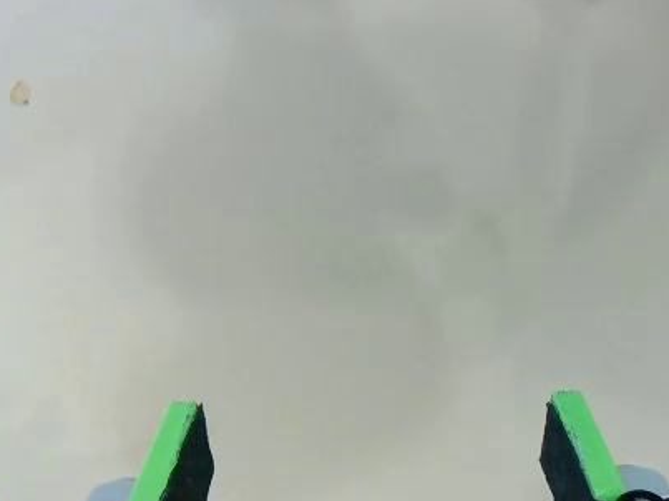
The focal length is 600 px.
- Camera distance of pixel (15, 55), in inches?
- Around 14.5 inches.
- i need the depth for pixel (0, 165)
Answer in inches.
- 14.7 inches or so.
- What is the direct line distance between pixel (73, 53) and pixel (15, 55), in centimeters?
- I get 5.3 centimeters.
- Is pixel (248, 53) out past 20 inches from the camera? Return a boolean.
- False
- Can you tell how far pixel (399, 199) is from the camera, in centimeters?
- The camera is 32.8 centimeters from pixel (399, 199).
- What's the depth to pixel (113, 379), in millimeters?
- Around 364 millimeters.
